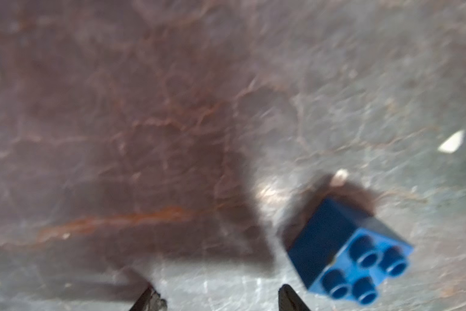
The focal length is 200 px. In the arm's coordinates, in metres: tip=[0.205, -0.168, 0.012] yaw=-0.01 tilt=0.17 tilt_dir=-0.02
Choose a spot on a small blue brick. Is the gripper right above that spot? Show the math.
Small blue brick: at (347, 251)
Going straight down, the gripper lands at: (217, 286)
Offset right in the picture ~ 0.045 m
Offset up in the picture ~ 0.033 m
Picture right, in the arm's axes = (cos(yaw), sin(yaw)) = (cos(-0.01), sin(-0.01)) = (1.000, -0.010)
Picture up, in the arm's axes = (-sin(yaw), cos(yaw)) = (0.010, 1.000)
Move = offset right * picture right + offset up * picture up = 0.045 * (1.000, -0.010) + 0.033 * (0.010, 1.000) = (0.045, 0.033) m
New position = tip + move = (0.205, -0.168) + (0.045, 0.033) = (0.250, -0.135) m
Distance to move = sqrt(0.045**2 + 0.033**2) = 0.056 m
Lined up (within 0.02 m)? 0.056 >= 0.02, so no
